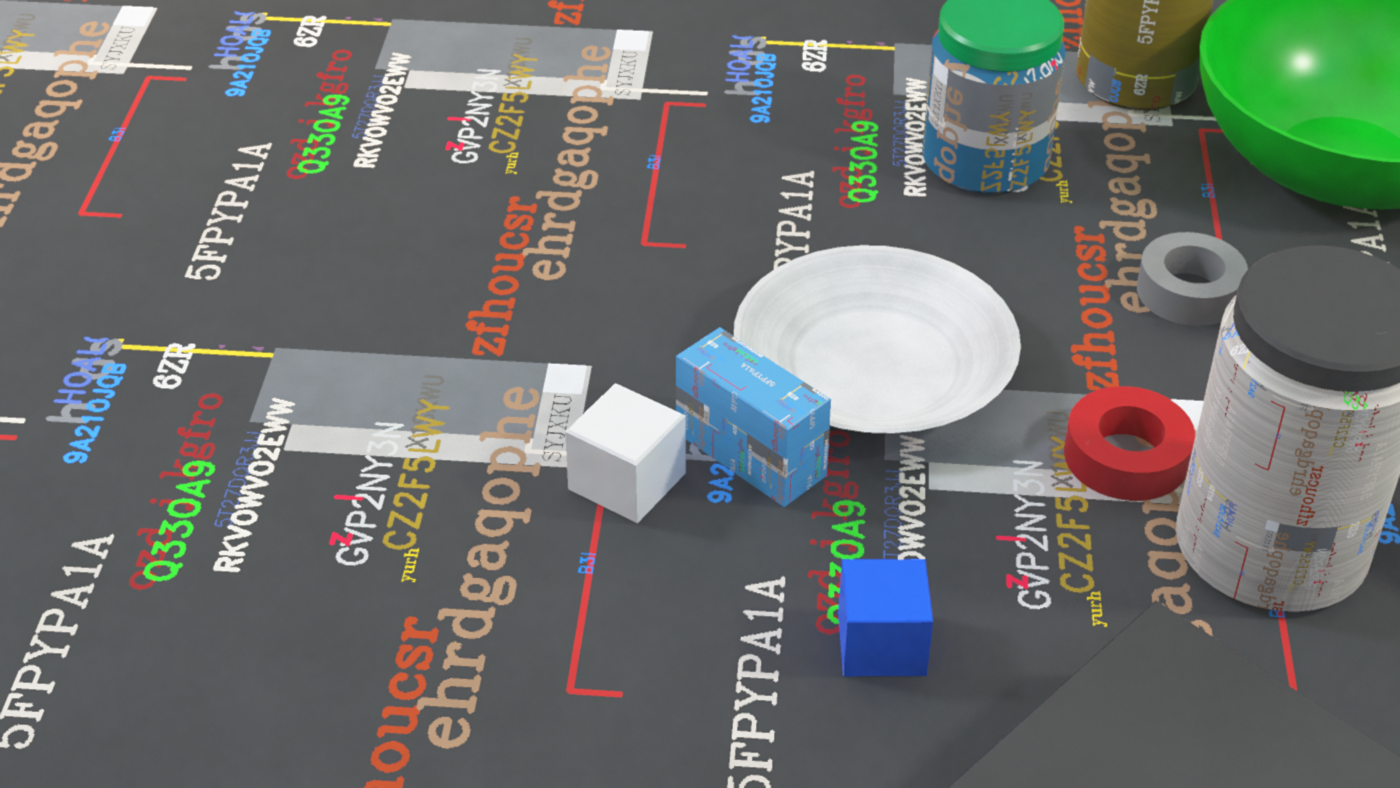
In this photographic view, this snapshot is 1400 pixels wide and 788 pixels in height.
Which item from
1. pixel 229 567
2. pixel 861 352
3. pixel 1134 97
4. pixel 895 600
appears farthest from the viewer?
pixel 1134 97

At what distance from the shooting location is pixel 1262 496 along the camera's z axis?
890mm

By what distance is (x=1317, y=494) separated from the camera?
34.61 inches

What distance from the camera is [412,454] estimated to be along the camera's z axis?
3.315 feet

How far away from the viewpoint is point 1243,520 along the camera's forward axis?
2.968 feet

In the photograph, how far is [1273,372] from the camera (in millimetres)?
856

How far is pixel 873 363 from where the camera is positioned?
41.53 inches

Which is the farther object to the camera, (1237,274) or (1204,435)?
(1237,274)

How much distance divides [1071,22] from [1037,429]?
0.377m

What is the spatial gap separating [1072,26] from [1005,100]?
204 mm

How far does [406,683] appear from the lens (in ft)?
2.968

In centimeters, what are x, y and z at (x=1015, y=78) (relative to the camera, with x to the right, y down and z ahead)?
(16.9, -16.9, 111.1)

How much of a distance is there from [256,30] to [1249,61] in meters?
0.604

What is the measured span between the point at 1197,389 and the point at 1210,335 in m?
0.044

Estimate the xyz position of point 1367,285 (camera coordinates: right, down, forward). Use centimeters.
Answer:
(28.1, -4.6, 87.4)

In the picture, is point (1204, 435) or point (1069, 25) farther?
point (1069, 25)

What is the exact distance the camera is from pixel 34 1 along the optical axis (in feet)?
4.310

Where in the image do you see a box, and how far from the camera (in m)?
[753,416], 0.964 m
